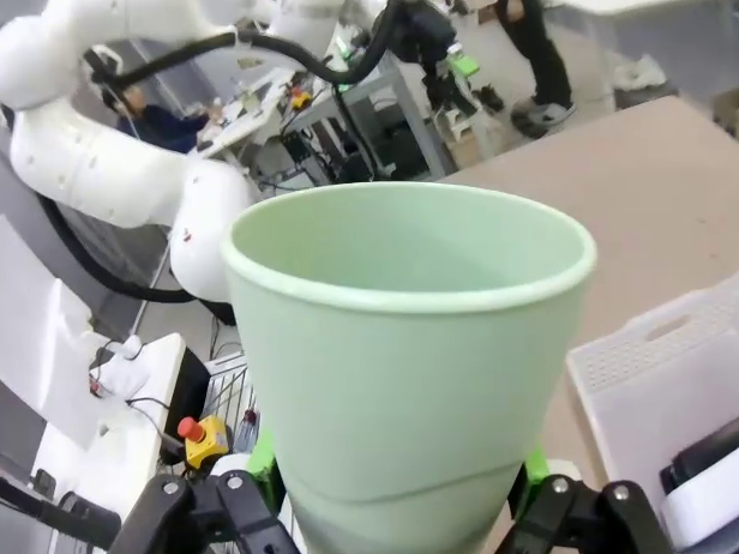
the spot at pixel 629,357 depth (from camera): 14.5 inches
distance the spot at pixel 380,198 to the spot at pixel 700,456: 13.8 inches
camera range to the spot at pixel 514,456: 3.3 inches
